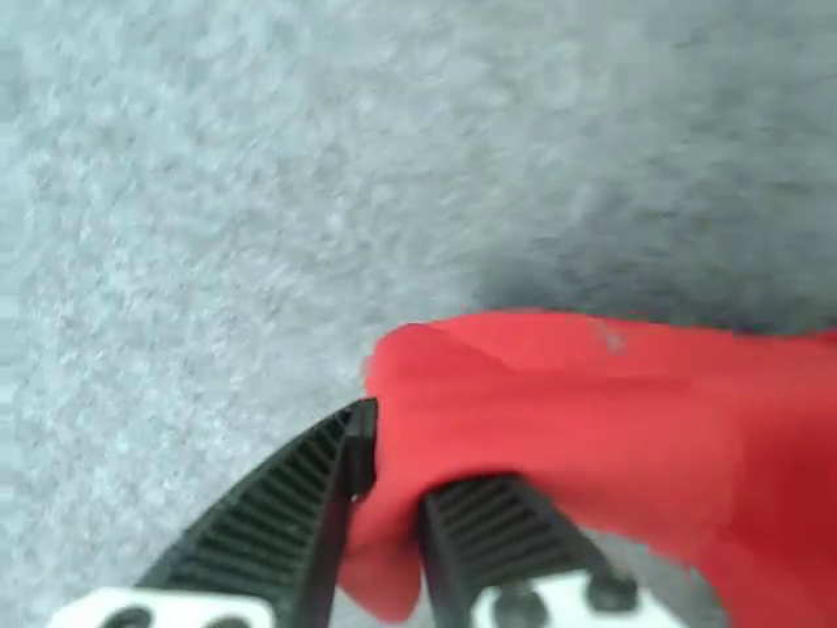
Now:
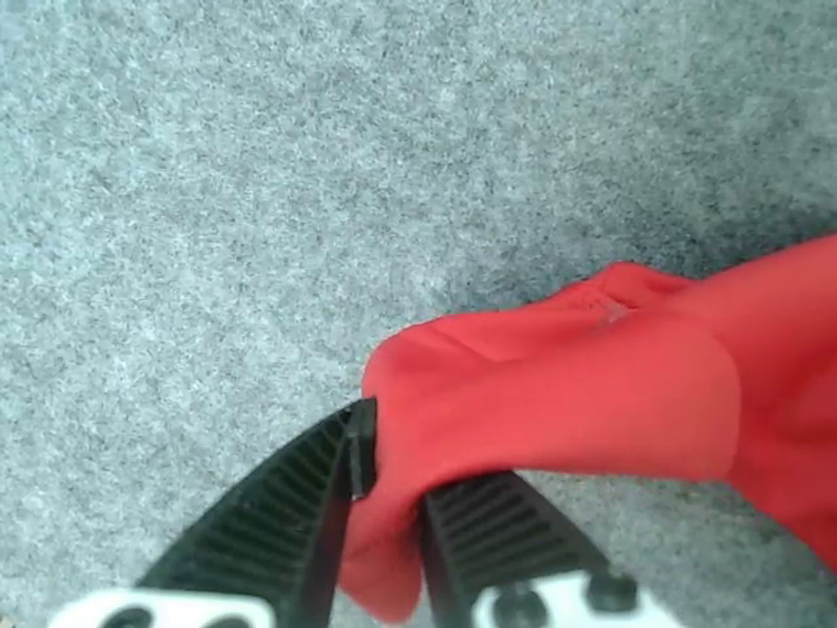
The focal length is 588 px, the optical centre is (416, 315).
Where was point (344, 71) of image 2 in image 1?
[255, 211]
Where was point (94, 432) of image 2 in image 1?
[85, 539]
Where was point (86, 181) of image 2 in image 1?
[60, 327]
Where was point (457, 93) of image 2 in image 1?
[347, 216]
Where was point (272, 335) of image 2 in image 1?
[224, 435]
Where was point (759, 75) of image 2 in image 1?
[588, 166]
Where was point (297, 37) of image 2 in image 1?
[214, 191]
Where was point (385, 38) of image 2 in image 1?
[284, 182]
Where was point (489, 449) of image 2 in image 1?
moved
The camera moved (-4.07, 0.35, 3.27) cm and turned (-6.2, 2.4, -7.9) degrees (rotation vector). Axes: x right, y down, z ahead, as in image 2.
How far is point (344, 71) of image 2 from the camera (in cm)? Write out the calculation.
In image 1: (255, 211)
Lens distortion: small
Corrected for the turn = (255, 211) rotated by (6.2, -2.4, 7.9) degrees = (244, 118)
Shift in x = 244 - 344 = -100 px
Pixels from centre = 244 - 416 = -172 px
Depth = (focal length × move right - pixels from centre × move ahead) / shift = (588 × (-4.07) - (-172) × 3.27) / (-100) = (-2393.16 - (-562.44)) / (-100) = -1830.72 / (-100) = 18.3 cm
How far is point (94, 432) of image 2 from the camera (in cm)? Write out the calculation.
In image 1: (85, 539)
Lens distortion: small
Corrected for the turn = (85, 539) rotated by (6.2, -2.4, 7.9) degrees = (39, 425)
Shift in x = 39 - 94 = -55 px
Pixels from centre = 39 - 416 = -377 px
Depth = (focal length × move right - pixels from centre × move ahead) / shift = (588 × (-4.07) - (-377) × 3.27) / (-55) = (-2393.16 - (-1232.79)) / (-55) = -1160.37 / (-55) = 21.1 cm
